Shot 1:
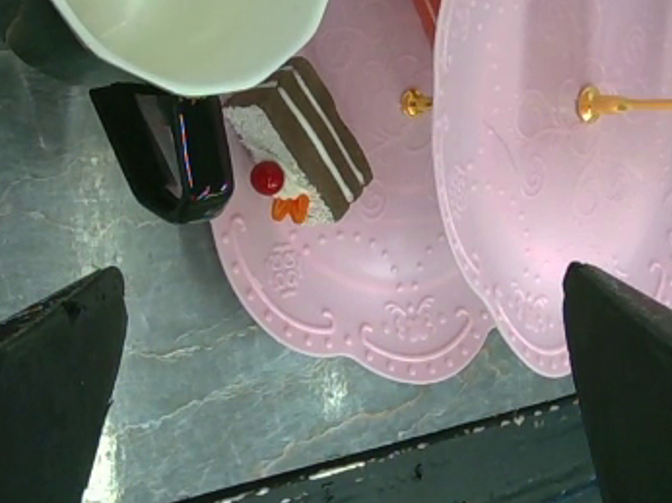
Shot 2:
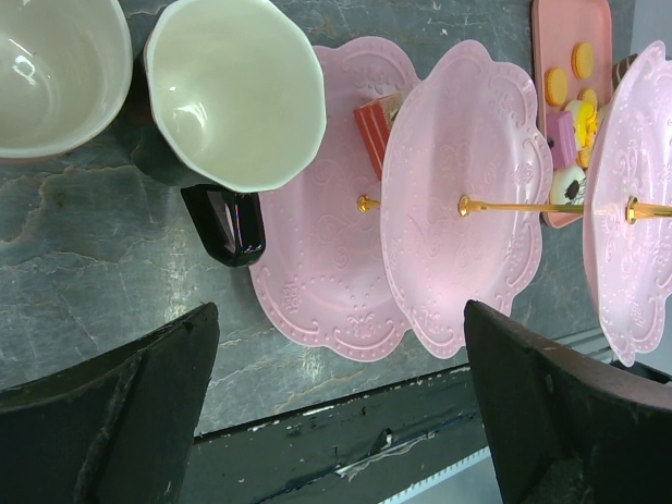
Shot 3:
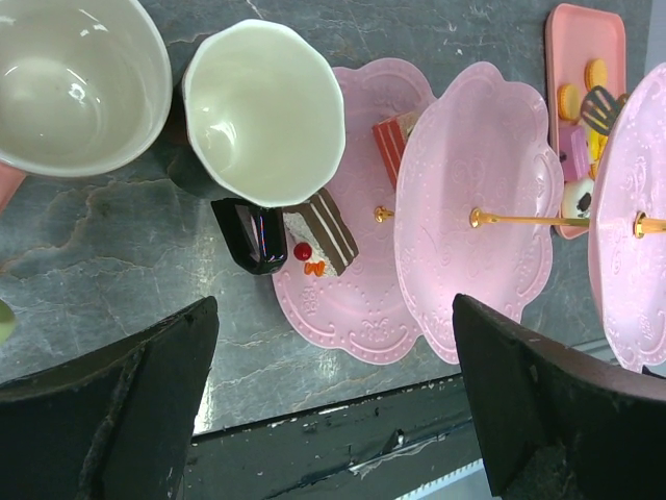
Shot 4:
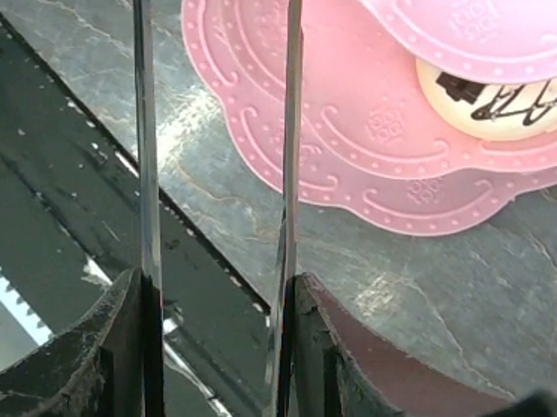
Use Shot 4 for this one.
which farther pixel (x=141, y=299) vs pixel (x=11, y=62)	pixel (x=11, y=62)
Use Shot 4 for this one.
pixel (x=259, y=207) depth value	36.6 cm
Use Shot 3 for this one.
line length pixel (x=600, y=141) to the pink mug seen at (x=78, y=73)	62.4 cm
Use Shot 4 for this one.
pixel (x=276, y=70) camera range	35.6 cm
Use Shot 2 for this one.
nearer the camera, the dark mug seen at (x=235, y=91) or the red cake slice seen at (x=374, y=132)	the dark mug
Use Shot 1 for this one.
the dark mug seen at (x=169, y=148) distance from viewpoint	20.8 cm
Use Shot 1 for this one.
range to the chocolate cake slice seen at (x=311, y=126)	30.8 cm
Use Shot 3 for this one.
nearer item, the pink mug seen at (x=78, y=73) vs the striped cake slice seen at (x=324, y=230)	the pink mug
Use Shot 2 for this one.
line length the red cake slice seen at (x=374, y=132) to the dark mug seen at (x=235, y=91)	13.8 cm
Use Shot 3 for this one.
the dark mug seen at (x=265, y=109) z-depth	24.2 cm
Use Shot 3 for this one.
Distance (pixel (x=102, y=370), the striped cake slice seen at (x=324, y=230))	23.8 cm
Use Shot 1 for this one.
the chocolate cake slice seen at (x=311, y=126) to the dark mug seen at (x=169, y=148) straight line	10.9 cm
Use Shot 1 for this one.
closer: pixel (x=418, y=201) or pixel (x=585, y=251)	pixel (x=585, y=251)
